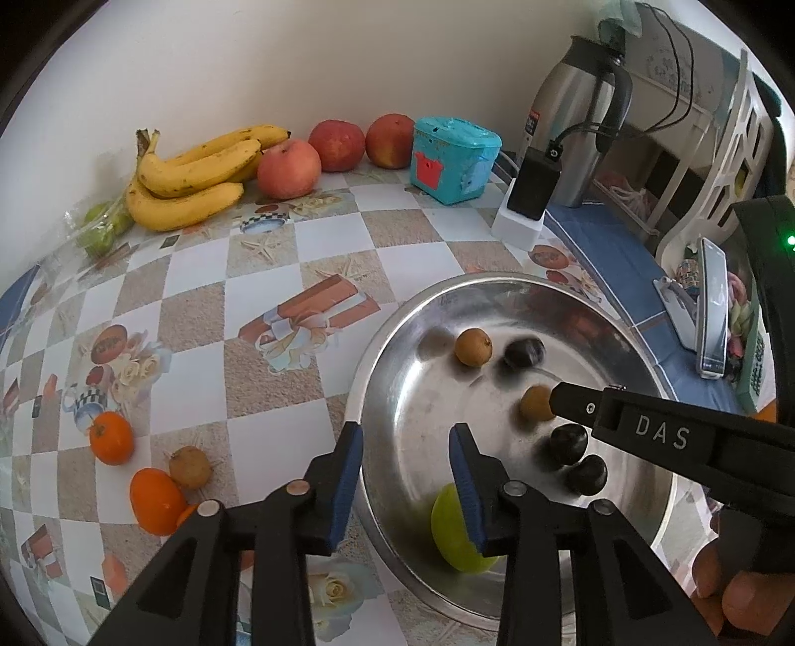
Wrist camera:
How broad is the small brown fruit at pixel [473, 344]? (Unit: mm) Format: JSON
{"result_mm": 25}
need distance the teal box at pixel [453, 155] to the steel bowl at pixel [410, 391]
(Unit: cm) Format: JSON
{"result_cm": 24}
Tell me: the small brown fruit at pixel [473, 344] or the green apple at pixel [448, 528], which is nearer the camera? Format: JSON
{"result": "green apple"}
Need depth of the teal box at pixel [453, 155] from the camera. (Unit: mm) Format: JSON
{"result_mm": 258}
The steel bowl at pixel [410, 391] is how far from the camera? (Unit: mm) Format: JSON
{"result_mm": 189}
